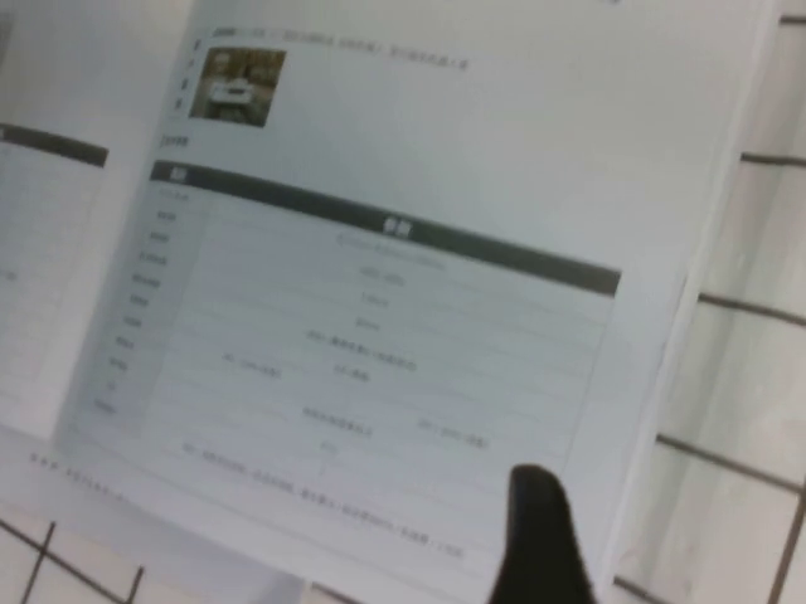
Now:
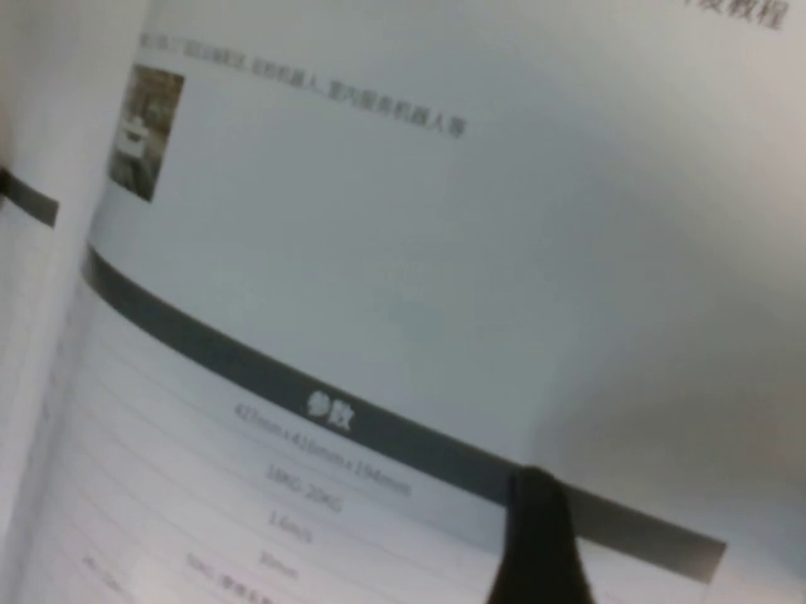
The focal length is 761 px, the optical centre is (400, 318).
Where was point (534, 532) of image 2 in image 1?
on the gripper
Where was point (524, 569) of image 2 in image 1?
on the gripper
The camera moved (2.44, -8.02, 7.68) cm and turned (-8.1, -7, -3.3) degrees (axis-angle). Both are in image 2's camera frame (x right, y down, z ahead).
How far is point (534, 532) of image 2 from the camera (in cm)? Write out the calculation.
Same point in image 1: it moves with the camera, so can't triangulate
Depth by eye ≈ 9.4 cm
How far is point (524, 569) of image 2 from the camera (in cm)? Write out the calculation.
Same point in image 1: it moves with the camera, so can't triangulate
Depth by eye ≈ 8.7 cm
